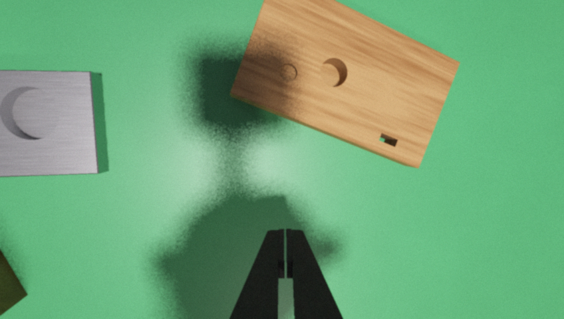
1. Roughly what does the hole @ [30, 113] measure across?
0.02m
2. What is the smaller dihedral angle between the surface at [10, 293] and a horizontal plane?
90 degrees
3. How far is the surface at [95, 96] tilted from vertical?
2 degrees
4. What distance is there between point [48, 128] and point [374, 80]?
0.16m
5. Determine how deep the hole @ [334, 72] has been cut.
0.01m
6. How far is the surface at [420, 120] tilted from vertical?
90 degrees
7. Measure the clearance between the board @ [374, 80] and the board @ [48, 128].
0.06m
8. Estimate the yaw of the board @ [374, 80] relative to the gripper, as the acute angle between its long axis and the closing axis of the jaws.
21 degrees
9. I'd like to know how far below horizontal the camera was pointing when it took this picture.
80 degrees
